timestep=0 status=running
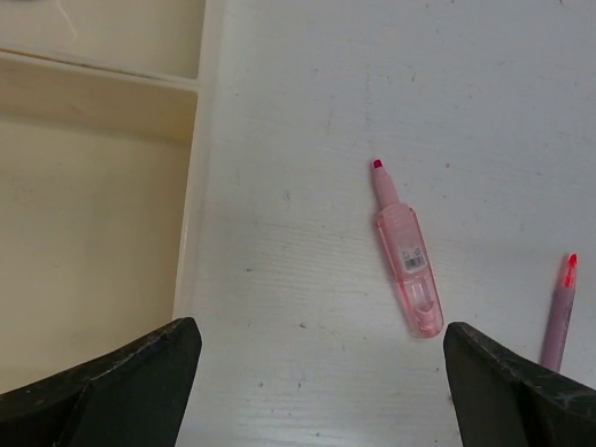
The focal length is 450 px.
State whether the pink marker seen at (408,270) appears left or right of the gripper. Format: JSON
{"estimate": "right"}
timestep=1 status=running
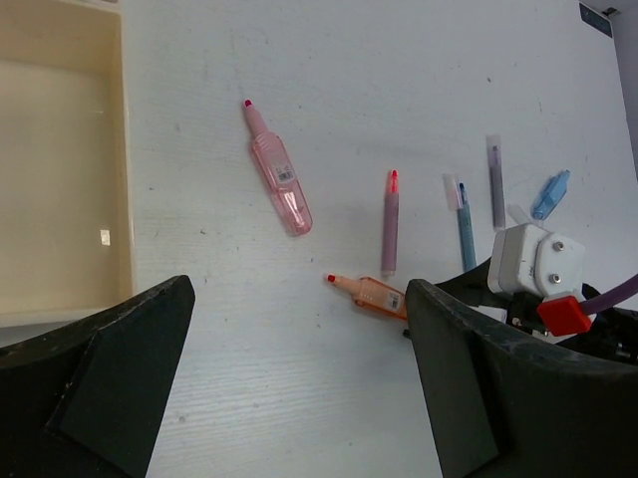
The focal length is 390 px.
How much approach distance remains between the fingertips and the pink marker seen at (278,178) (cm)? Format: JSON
{"estimate_cm": 15.9}
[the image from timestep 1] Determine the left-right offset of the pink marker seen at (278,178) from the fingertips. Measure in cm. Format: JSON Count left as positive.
{"left_cm": 2.3}
